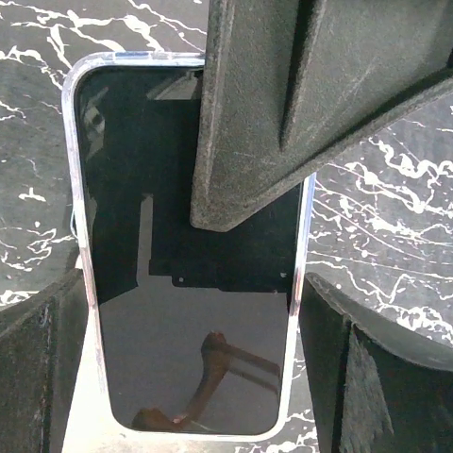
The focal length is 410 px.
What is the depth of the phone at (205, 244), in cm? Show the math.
Physical size ~ 7.6 cm
Opposite edges: (79, 241), (305, 247)
Size in pixels = sqrt((305 - 79)**2 + (247 - 241)**2) = 226 px
Distance = focal length * physical size / size in pixels = 410 * 7.6 / 226 = 13.8 cm
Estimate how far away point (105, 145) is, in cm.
12.8
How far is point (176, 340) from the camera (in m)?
0.143
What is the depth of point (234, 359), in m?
0.144
